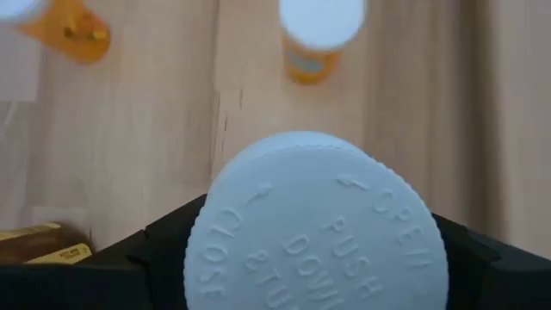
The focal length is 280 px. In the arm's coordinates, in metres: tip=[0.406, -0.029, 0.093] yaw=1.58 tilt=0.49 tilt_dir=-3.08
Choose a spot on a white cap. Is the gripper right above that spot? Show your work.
White cap: pixel (314, 225)
Where the gripper would land: (300, 204)
Offset right in the image ≈ 0.000 m
Offset up in the image ≈ -0.003 m
Image right, in the arm's axes = (cos(yaw), sin(yaw)) = (cos(1.58), sin(1.58)) = (-0.009, 1.000)
Image up, in the arm's axes = (-sin(yaw), cos(yaw)) = (-1.000, -0.009)
Move = offset right × image right + offset up × image up = 0.000 × (-0.009, 1.000) + (-0.003) × (-1.000, -0.009) = (0.003, 0.000) m
Goal = tip + move = (0.406, -0.029) + (0.003, 0.000) = (0.409, -0.029) m
Distance to move = √(0.003² + 0.000²) = 0.003 m
Lined up (within 0.02 m)? 0.003 < 0.02, so yes
